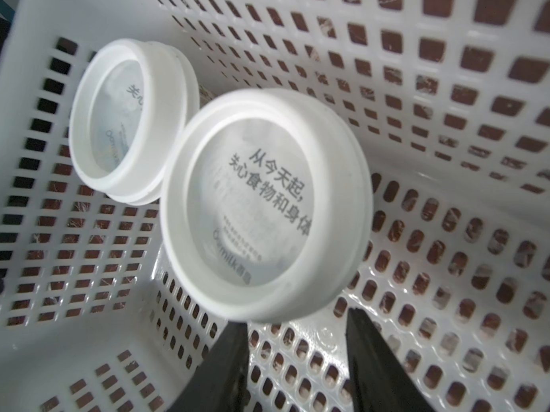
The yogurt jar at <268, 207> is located 1.7 inches from the end effector's fingertips.
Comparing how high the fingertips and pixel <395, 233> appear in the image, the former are lower.
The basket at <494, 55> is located 3.7 inches from the end effector's fingertips.
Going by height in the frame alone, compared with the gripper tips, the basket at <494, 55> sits higher.
